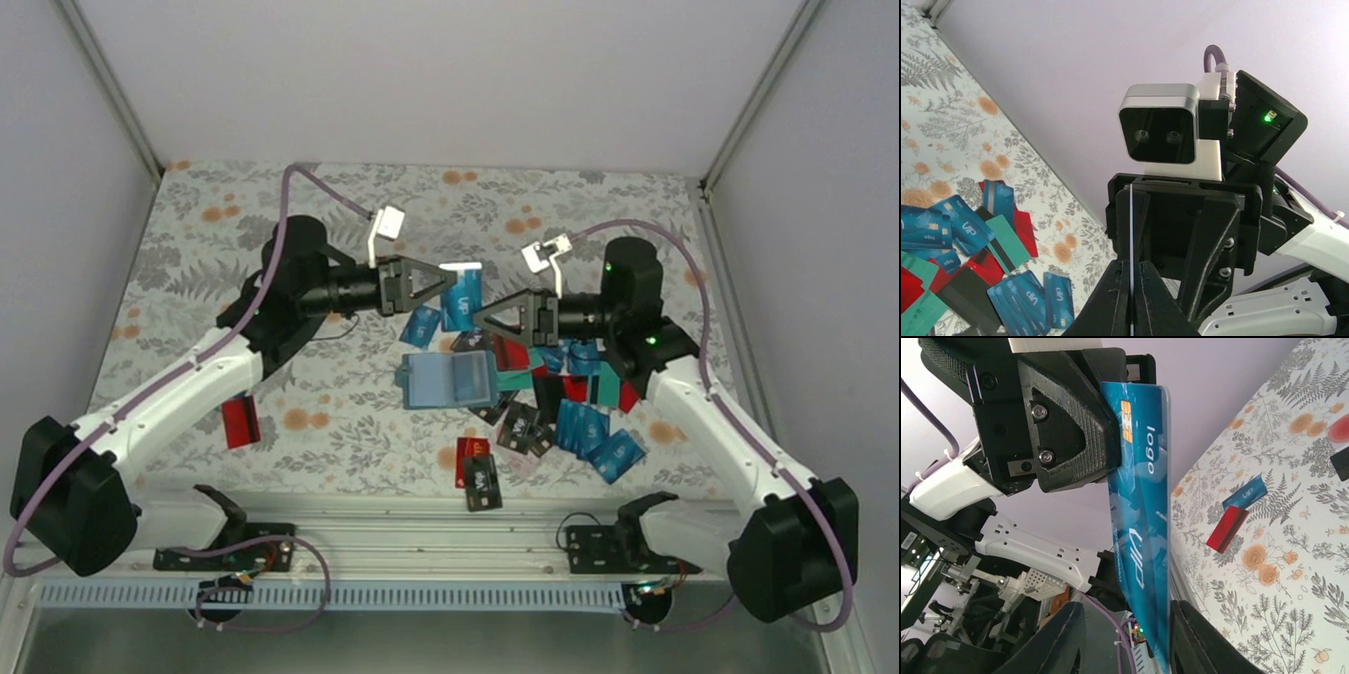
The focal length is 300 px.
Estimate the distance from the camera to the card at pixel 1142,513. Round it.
9 cm
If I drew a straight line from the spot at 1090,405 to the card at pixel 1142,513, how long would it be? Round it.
4 cm
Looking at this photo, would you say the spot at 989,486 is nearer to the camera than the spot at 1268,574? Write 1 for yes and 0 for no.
1
